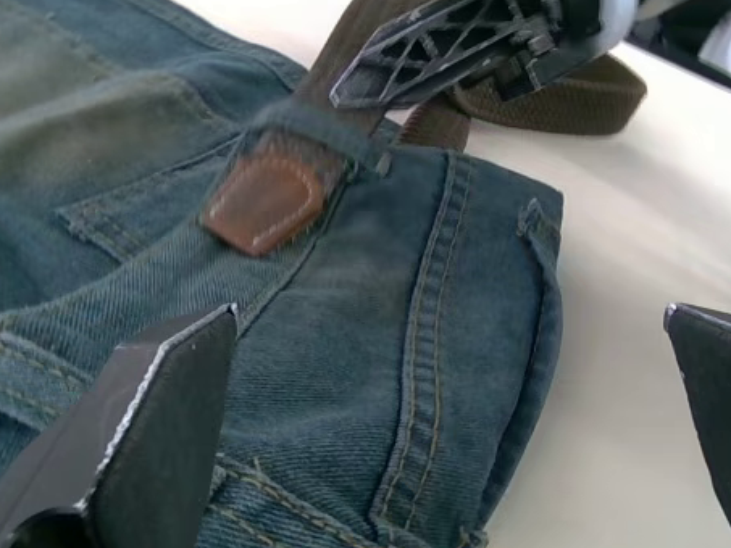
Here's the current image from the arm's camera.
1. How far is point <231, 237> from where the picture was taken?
210 mm
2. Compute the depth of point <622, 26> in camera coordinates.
221 mm
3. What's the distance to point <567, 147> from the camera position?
397 mm
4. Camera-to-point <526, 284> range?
245 mm
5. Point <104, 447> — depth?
64 mm
